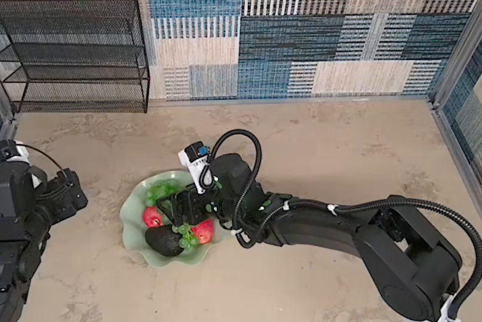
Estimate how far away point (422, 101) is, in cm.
125.6
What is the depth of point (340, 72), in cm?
121.6
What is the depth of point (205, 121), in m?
1.20
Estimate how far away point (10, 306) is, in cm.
49.4
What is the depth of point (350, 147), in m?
1.14
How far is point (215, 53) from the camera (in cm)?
115.9
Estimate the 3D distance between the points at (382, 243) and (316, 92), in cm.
78.7
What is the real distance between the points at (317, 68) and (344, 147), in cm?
22.6
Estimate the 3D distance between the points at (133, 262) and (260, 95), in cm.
58.7
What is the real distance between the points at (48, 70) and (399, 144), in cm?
92.5
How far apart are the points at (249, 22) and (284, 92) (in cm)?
26.0
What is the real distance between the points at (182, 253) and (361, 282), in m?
0.45
